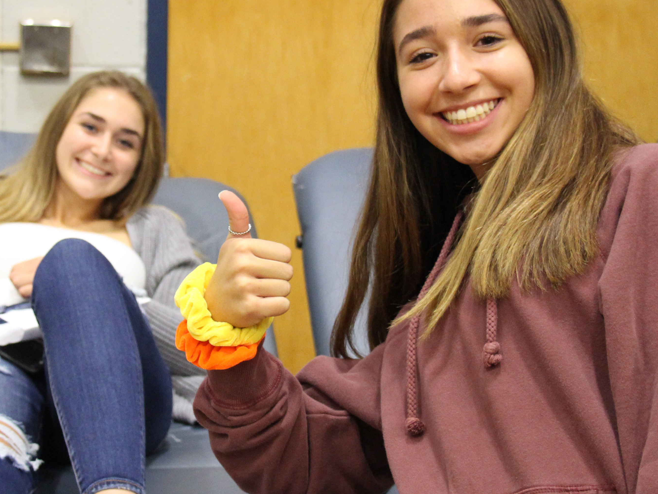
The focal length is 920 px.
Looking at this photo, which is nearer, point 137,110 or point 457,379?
point 457,379

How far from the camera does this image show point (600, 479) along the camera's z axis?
835 mm

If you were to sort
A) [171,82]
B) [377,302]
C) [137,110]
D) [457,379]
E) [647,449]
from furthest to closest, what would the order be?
[171,82], [137,110], [377,302], [457,379], [647,449]

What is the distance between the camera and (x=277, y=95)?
7.90 feet

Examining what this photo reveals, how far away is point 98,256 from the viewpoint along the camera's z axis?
130cm

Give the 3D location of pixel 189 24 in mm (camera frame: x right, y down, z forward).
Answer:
(-360, -573, 2342)

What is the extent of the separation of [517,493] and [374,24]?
68.1 inches

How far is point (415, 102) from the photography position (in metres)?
1.00

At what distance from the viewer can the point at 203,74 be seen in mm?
2371

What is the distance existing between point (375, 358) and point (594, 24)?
1798 millimetres

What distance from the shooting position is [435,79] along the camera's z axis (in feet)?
3.19

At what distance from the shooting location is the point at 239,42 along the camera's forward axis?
2373 millimetres

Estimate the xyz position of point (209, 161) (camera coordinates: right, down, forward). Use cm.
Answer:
(-32, -23, 242)

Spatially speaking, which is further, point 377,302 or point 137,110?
point 137,110

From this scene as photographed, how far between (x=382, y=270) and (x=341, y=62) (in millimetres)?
1408

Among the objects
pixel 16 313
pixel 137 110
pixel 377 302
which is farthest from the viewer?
pixel 137 110

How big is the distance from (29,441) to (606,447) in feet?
2.80

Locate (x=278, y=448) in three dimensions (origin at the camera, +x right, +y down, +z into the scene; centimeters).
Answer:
(-6, 22, 99)

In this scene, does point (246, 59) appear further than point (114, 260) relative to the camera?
Yes

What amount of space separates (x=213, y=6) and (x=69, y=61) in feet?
1.29

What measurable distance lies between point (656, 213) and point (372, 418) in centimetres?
38

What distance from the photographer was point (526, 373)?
887mm

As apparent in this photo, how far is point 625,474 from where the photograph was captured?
0.82 metres
